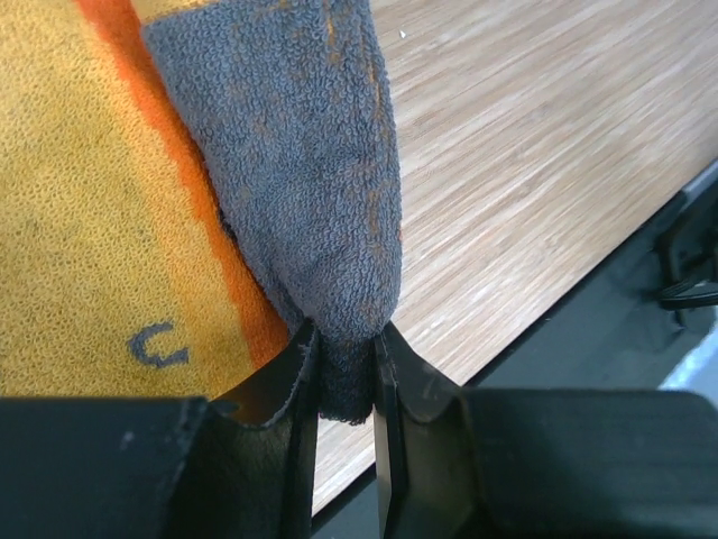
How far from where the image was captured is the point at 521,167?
0.662 feet

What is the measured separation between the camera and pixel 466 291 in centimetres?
19.7

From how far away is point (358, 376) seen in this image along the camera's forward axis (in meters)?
0.123

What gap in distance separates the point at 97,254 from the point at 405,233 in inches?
4.24

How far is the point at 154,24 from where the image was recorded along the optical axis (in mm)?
118

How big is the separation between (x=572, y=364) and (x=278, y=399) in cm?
20.8

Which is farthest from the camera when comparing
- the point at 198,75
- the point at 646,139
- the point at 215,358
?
the point at 646,139

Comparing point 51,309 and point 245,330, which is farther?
point 245,330

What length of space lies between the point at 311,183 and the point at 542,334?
0.503ft

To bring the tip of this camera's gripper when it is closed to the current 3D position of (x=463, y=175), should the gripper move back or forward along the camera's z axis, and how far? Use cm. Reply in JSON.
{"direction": "forward", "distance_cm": 3.7}

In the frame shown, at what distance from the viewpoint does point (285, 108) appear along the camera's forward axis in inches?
5.00

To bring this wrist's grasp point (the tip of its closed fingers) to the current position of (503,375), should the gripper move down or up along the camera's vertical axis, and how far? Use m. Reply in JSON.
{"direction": "down", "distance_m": 0.032}

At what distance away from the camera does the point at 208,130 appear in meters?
0.125

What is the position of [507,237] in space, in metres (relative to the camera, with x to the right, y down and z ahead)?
(0.069, -0.016, 0.204)

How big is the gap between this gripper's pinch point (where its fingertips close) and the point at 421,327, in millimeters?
49

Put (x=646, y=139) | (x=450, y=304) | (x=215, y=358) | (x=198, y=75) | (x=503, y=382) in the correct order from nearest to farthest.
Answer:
(x=198, y=75), (x=215, y=358), (x=450, y=304), (x=503, y=382), (x=646, y=139)

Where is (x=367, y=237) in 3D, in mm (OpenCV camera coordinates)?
(2, -10, 129)

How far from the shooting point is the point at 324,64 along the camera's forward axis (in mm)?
124

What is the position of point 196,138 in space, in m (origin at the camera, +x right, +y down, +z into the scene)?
(-0.048, -0.039, 0.128)

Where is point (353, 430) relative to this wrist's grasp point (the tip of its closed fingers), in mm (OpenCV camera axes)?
(1, 47, 32)

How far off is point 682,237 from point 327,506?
0.249 meters

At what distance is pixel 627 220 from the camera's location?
24.7 cm

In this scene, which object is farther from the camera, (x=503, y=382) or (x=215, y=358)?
(x=503, y=382)

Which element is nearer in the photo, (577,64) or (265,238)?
(265,238)

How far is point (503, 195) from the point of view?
19.9 centimetres

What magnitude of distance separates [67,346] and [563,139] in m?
0.220

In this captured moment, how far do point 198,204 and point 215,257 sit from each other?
18 mm
